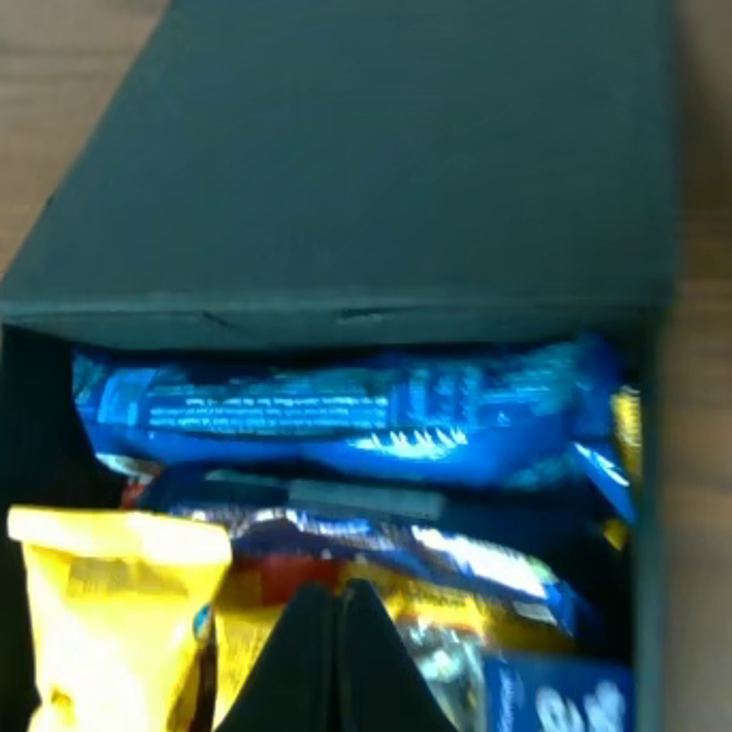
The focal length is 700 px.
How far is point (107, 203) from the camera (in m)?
0.234
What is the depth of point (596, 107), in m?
0.188
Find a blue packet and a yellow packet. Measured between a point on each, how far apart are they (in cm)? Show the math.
Blue packet: pixel (470, 419), depth: about 18.2 cm
Yellow packet: pixel (124, 566), depth: about 19.3 cm
Offset across the image: about 10.3 cm
Depth offset = 19.3 - 18.2 = 1.1 cm
Total distance = sqrt(offset across the image^2 + depth offset^2) = sqrt(10.3^2 + 1.1^2) = 10.4 cm
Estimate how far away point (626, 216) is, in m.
0.164
